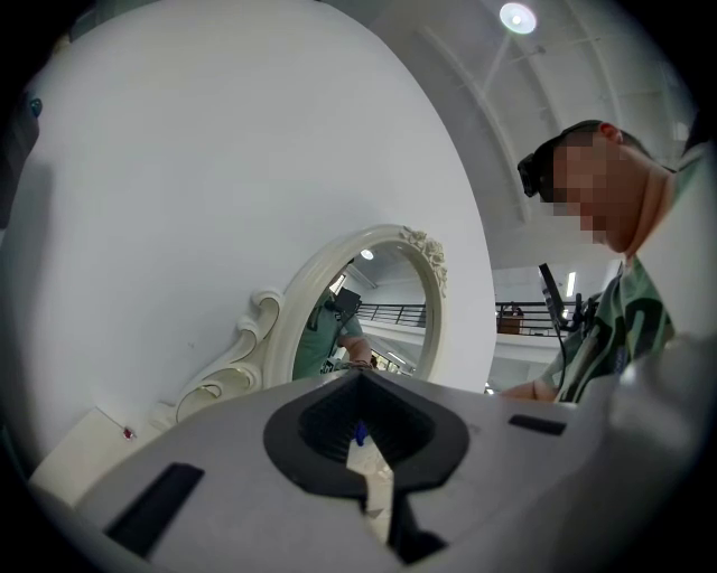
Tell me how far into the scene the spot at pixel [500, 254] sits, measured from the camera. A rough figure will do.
410 cm.
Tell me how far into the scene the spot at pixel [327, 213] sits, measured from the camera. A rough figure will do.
36 cm.
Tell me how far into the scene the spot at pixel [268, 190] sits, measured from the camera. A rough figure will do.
28 cm.
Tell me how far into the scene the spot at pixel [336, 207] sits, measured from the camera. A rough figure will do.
37 cm.
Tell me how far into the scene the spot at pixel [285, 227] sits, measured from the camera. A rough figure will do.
30 cm.
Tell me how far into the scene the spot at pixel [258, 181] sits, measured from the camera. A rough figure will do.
27 cm.
